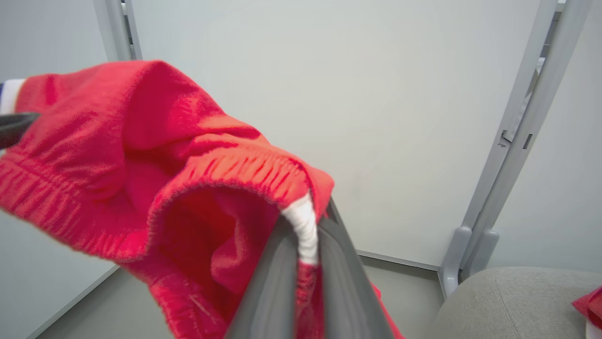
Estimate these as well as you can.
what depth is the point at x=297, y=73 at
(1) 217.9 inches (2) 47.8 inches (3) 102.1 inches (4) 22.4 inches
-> (4) 22.4 inches
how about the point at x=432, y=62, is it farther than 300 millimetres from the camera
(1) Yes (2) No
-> (1) Yes
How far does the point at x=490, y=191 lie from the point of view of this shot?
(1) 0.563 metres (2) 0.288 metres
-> (1) 0.563 metres
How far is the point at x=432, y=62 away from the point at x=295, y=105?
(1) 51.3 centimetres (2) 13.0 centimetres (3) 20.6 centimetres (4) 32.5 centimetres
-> (4) 32.5 centimetres
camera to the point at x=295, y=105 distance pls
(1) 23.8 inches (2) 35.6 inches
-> (1) 23.8 inches
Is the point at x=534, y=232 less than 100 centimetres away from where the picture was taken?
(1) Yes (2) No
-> (1) Yes
